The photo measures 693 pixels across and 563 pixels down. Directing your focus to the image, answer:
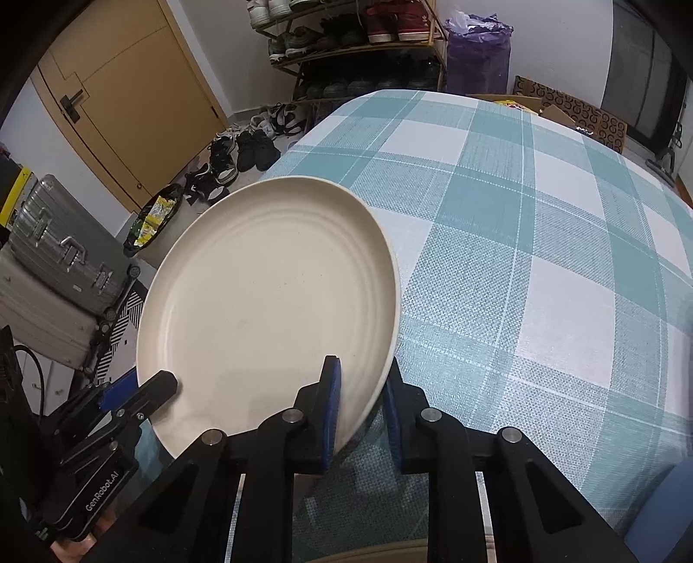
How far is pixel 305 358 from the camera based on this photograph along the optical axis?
0.14m

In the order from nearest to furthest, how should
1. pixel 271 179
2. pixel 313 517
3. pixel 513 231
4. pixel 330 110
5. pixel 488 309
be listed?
1. pixel 313 517
2. pixel 488 309
3. pixel 513 231
4. pixel 271 179
5. pixel 330 110

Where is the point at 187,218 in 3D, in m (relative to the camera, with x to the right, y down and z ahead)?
(-0.489, -0.234, 0.620)

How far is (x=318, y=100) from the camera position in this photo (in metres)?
0.86

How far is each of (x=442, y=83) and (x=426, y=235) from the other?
2.873 feet

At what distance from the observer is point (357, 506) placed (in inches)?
4.26

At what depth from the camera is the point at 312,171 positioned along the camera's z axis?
23.2 cm

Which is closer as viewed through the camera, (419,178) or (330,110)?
(419,178)

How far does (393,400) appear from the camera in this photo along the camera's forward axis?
0.09 metres

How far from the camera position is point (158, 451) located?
5.32 inches

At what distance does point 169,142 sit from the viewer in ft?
3.75

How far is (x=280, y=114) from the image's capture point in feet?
3.50

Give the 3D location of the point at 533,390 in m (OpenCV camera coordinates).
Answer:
(0.095, 0.049, 0.117)

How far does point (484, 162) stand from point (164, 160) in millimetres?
1842

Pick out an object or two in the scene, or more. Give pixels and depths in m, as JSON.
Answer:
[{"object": "checked tablecloth", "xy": [542, 260], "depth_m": 0.149}]

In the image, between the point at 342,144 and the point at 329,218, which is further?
the point at 342,144

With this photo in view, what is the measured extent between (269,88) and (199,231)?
1611 millimetres

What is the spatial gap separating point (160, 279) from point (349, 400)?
176 millimetres
